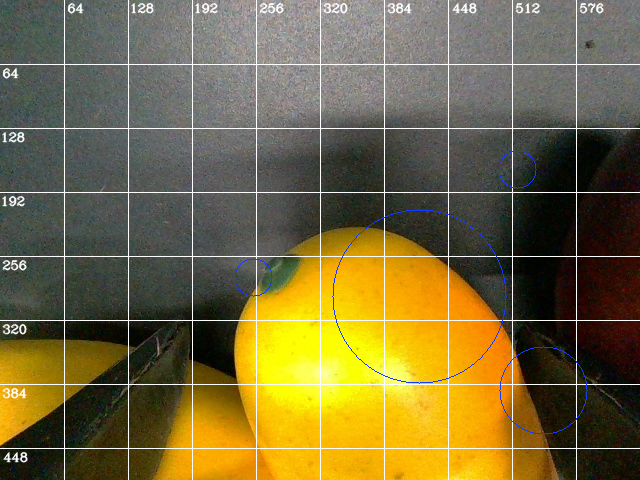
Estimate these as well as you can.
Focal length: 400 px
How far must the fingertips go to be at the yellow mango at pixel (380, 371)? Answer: 3.3 cm from the fingertips.
